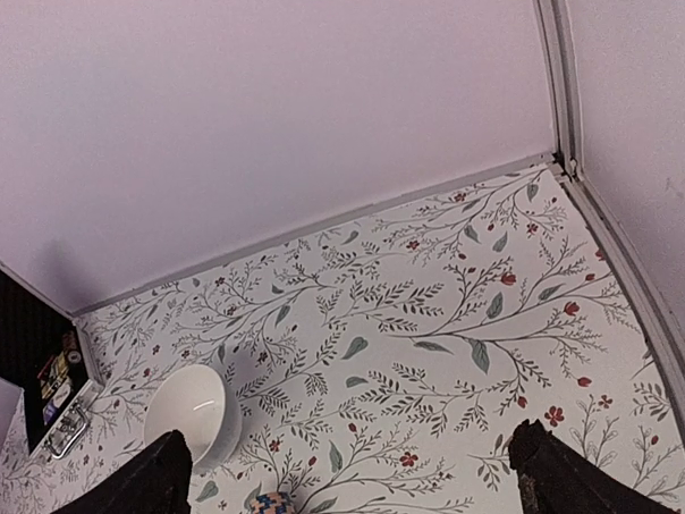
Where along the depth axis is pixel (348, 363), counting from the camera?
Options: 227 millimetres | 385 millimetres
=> 385 millimetres
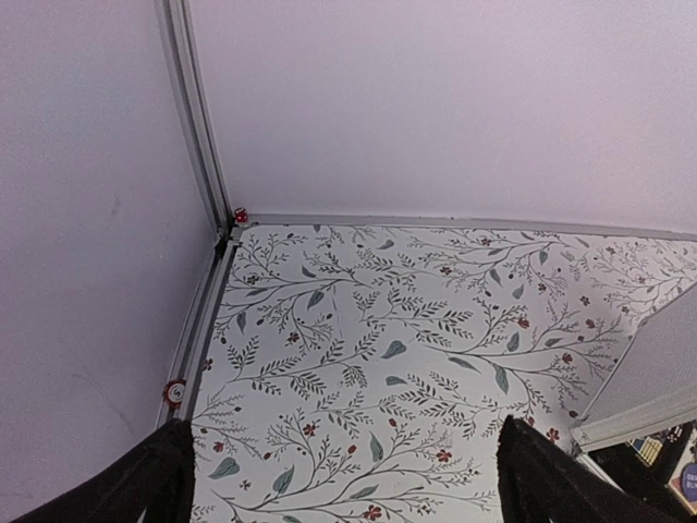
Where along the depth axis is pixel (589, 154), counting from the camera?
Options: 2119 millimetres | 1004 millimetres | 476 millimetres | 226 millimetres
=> 476 millimetres
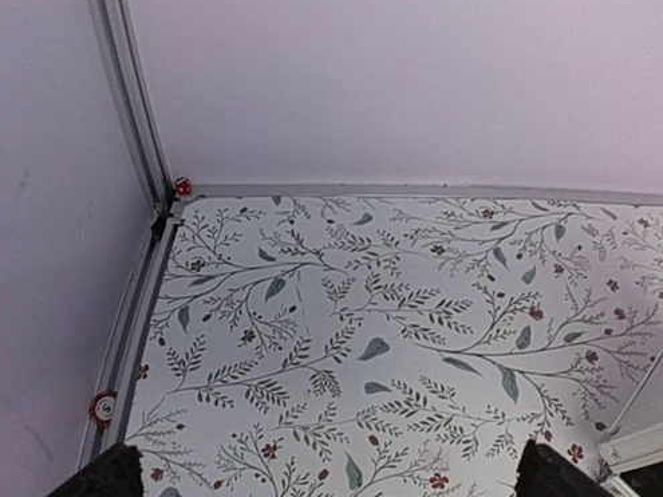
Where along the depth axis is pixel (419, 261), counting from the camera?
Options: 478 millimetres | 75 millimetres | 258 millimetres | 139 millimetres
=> 478 millimetres
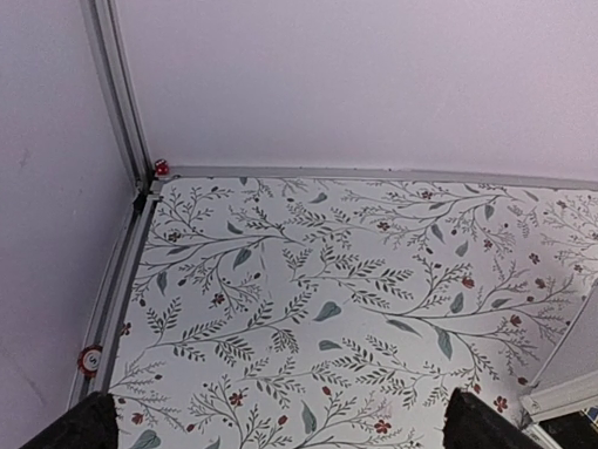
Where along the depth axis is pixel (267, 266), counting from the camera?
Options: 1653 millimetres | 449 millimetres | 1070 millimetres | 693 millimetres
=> 449 millimetres
